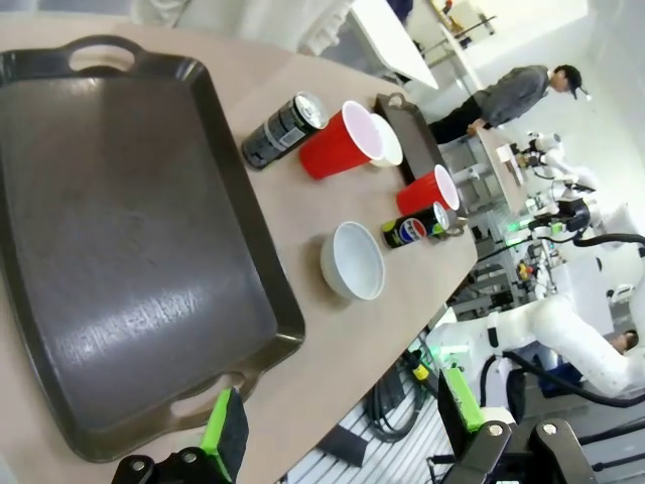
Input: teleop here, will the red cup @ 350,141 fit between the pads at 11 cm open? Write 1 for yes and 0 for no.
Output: 1
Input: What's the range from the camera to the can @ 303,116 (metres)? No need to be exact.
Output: 0.40 m
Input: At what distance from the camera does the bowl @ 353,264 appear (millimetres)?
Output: 547 mm
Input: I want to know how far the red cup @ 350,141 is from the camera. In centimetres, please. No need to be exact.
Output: 51 cm
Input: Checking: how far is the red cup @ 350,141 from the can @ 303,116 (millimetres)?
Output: 126 mm
